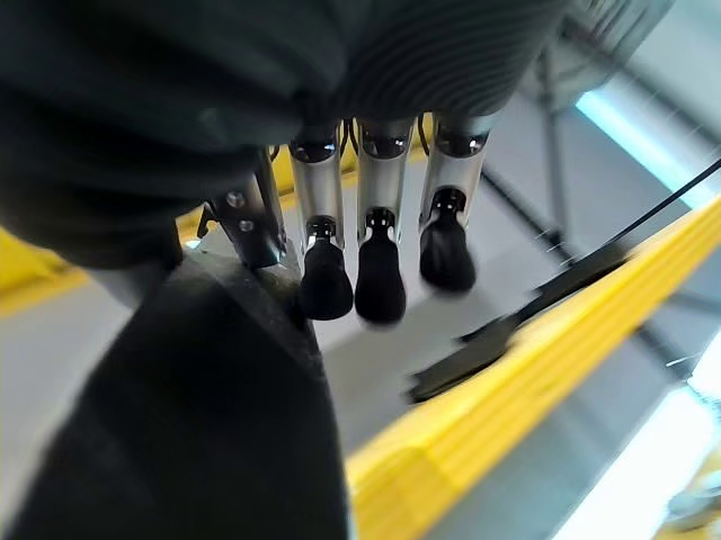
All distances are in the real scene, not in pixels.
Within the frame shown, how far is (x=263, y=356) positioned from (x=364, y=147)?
75mm

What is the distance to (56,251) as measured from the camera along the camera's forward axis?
0.065m

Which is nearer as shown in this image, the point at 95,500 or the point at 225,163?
the point at 95,500

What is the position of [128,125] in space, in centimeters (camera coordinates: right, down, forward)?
(-3.0, -2.1, 4.6)

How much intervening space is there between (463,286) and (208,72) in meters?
0.097

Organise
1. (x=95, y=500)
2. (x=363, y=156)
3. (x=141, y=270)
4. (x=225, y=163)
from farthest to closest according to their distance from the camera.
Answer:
(x=363, y=156), (x=141, y=270), (x=225, y=163), (x=95, y=500)

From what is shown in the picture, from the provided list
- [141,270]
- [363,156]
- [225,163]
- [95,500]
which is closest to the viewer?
[95,500]

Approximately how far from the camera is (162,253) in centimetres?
7.9

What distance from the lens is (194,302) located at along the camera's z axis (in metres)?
0.077

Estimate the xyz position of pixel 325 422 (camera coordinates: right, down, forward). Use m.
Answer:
(-0.005, 0.025, 0.062)

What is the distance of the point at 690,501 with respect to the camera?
0.638 metres

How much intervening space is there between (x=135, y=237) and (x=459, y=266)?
0.087m

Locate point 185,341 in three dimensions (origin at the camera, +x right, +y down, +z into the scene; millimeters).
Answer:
(-31, 11, 64)

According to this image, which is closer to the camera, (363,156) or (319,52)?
(319,52)

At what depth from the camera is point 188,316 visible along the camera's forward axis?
0.072 metres

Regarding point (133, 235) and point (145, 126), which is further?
point (133, 235)

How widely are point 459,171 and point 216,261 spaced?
7.8cm

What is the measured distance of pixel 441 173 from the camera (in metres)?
0.106

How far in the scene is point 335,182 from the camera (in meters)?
0.117

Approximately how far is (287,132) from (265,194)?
3.9 centimetres

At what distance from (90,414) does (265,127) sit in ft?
0.158

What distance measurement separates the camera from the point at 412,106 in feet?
0.204

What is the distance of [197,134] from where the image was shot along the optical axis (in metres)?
0.050
